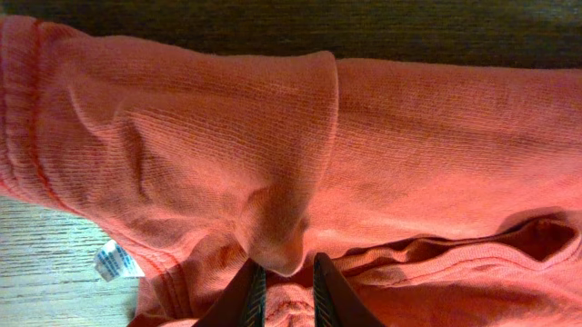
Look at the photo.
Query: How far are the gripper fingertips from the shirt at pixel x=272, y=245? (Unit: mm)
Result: 17 millimeters
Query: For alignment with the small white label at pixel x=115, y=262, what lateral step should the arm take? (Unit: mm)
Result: Left by 67 millimeters
